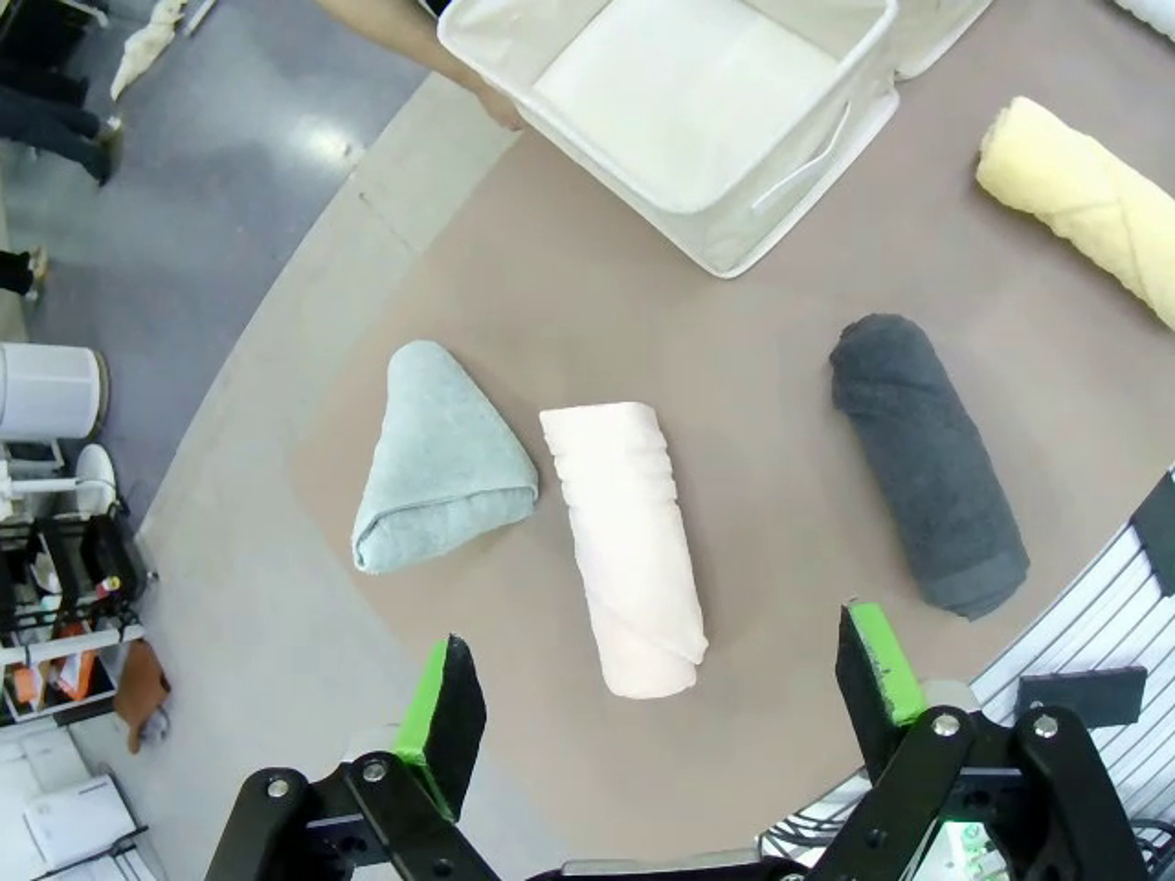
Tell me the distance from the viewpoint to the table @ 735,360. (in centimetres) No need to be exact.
Roughly 50 cm from the viewpoint.
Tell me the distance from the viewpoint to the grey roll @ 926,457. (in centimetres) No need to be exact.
Roughly 38 cm from the viewpoint.
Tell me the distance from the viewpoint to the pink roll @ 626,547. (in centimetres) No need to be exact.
Roughly 46 cm from the viewpoint.
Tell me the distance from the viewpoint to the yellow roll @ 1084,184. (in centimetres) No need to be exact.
Roughly 33 cm from the viewpoint.
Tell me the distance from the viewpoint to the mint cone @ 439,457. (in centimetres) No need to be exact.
Roughly 46 cm from the viewpoint.
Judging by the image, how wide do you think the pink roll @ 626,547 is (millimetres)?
About 81 mm, judging by the image.
